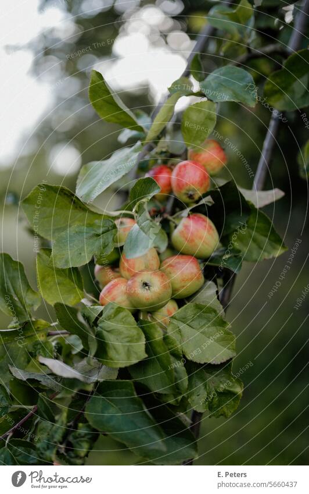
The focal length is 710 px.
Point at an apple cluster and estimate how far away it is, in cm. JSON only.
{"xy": [176, 262], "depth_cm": 66.7}
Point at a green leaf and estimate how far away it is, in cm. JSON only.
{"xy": [139, 425], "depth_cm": 59.2}
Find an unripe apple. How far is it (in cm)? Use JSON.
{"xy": [196, 236], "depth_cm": 66.9}
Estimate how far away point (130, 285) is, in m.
0.631
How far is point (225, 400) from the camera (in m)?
0.646
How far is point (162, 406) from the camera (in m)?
0.628
